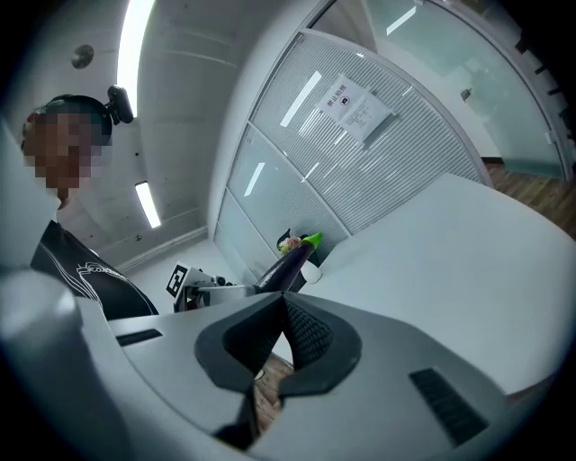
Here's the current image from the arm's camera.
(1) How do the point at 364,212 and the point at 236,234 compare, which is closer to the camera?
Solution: The point at 364,212.
